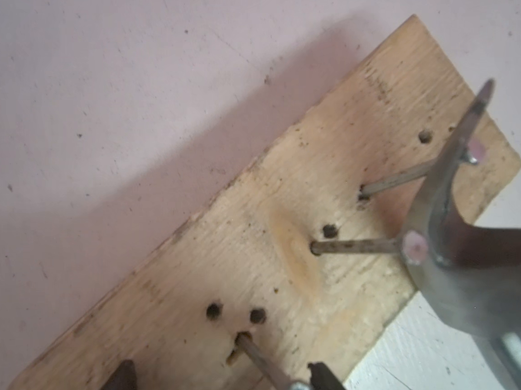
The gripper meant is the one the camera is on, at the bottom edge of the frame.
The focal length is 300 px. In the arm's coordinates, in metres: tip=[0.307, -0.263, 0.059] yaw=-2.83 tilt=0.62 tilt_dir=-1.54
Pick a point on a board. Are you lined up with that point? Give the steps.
Board: pixel (238, 262)
Spot straight below the gripper: (217, 373)
Error right in the image ~ 0.007 m
Error up in the image ~ 0.034 m
Image right, in the arm's axes = (cos(yaw), sin(yaw)) = (cos(-2.83), sin(-2.83)) = (-0.952, -0.307)
Image up, in the arm's axes = (-sin(yaw), cos(yaw)) = (0.307, -0.952)
Move = error right * image right + error up * image up = 0.007 * (-0.952, -0.307) + 0.034 * (0.307, -0.952) = (0.004, -0.035) m
New position = tip + move = (0.307, -0.263) + (0.004, -0.035) = (0.311, -0.298) m
Distance to move = sqrt(0.004**2 + (-0.035)**2) = 0.035 m
Lined up (within 0.02 m)? 0.035 >= 0.02, so no
